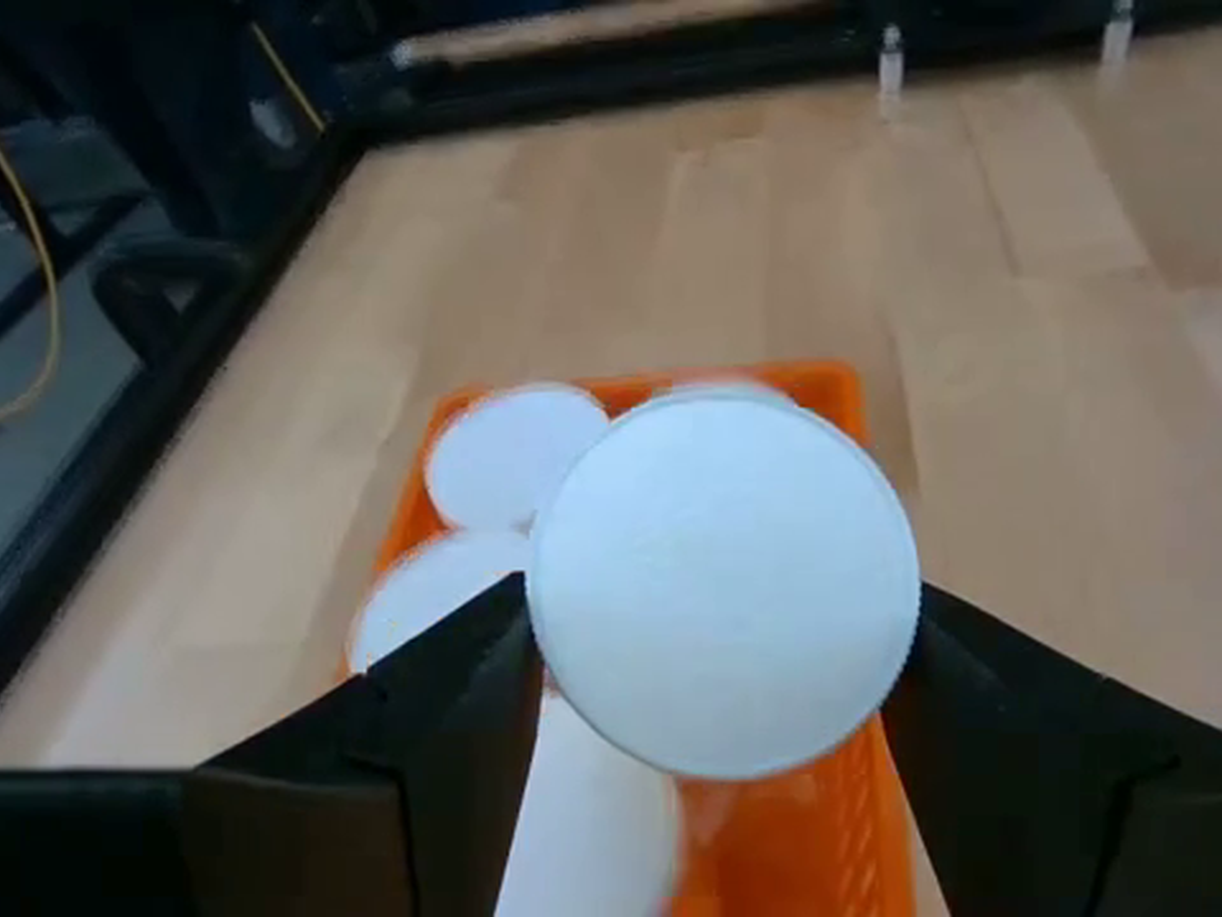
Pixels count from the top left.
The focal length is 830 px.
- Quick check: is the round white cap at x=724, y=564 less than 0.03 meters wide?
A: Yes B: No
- B
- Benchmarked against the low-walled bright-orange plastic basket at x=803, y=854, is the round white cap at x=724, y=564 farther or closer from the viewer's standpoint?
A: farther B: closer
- B
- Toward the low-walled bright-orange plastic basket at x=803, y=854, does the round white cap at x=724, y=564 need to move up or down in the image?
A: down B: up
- A
